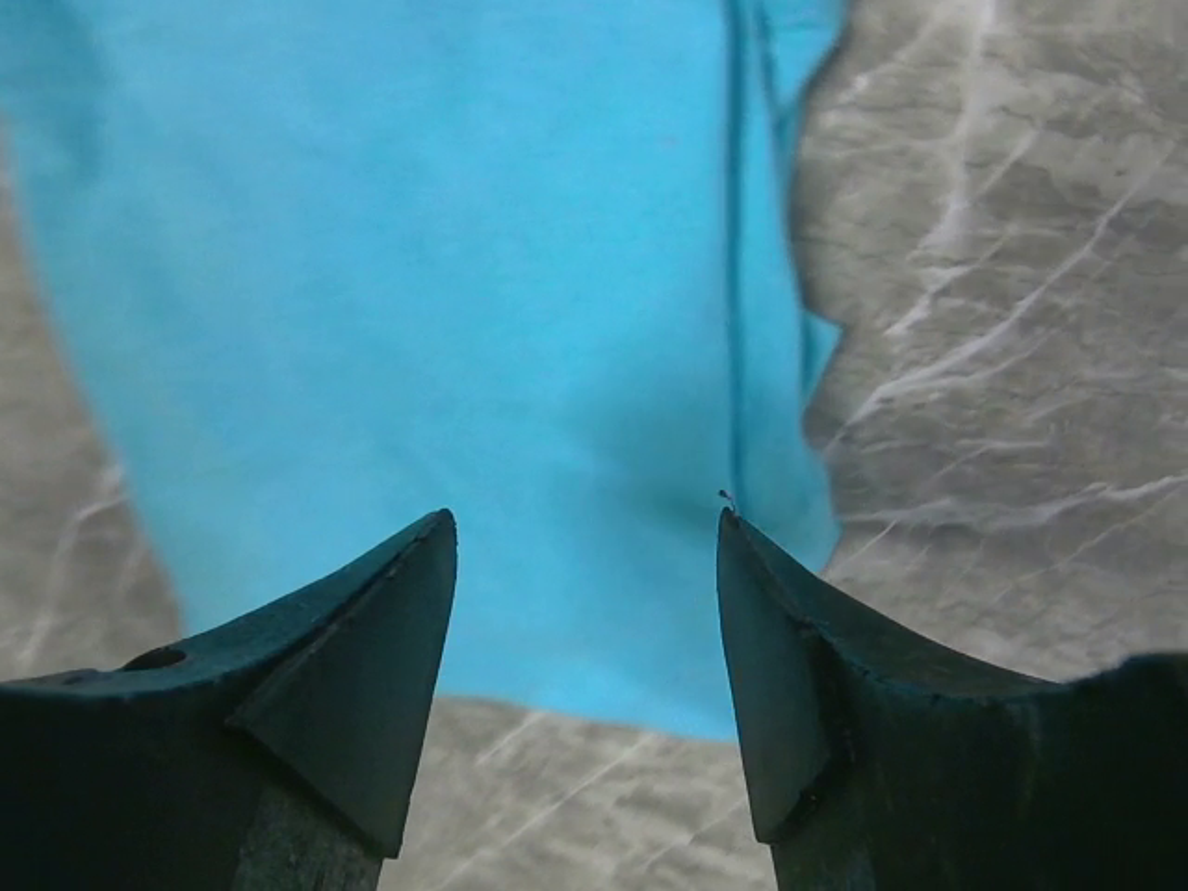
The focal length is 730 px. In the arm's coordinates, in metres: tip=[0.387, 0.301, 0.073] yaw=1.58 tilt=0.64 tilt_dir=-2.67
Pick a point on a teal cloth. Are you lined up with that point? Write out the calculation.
Teal cloth: pixel (385, 260)
Where the gripper would land if lowered straight down: (640, 468)
Error right in the image ≈ -0.070 m
Error up in the image ≈ 0.050 m
Image right, in the arm's axes = (cos(yaw), sin(yaw)) = (cos(1.58), sin(1.58)) = (-0.009, 1.000)
Image up, in the arm's axes = (-sin(yaw), cos(yaw)) = (-1.000, -0.009)
Move = error right · image right + error up · image up = -0.070 · (-0.009, 1.000) + 0.050 · (-1.000, -0.009) = (-0.049, -0.070) m
New position = tip + move = (0.387, 0.301) + (-0.049, -0.070) = (0.338, 0.231) m
Distance to move = √((-0.049)² + (-0.070)²) = 0.085 m
Lined up (within 0.02 m)? 0.085 ≥ 0.02, so no
